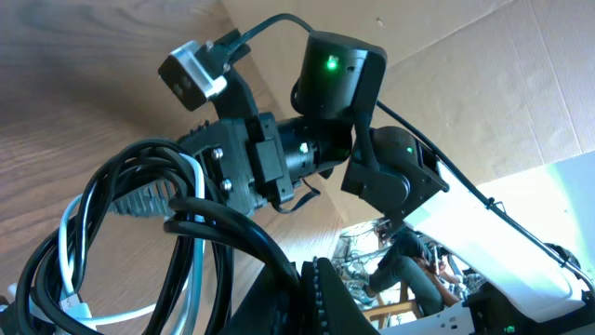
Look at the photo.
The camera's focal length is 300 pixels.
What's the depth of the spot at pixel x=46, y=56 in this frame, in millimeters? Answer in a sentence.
The spot at pixel x=46, y=56 sits 404 mm from the camera.
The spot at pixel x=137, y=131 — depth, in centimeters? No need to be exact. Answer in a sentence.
The depth of the spot at pixel x=137, y=131 is 48 cm.
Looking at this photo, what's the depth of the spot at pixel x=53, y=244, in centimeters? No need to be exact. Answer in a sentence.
Looking through the camera, the spot at pixel x=53, y=244 is about 15 cm away.
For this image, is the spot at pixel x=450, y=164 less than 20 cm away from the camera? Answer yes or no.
no
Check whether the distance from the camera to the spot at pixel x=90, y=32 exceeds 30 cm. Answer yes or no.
yes
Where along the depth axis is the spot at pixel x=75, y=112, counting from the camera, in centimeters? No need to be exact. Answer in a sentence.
Relative to the camera, the spot at pixel x=75, y=112 sits at a depth of 41 cm.
